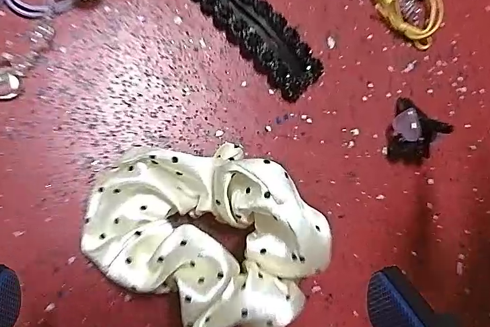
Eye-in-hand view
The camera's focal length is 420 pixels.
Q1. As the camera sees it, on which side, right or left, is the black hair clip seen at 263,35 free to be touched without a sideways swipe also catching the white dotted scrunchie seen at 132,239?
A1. Right

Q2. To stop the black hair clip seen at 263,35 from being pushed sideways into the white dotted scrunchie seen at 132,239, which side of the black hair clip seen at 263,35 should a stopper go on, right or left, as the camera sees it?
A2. Left

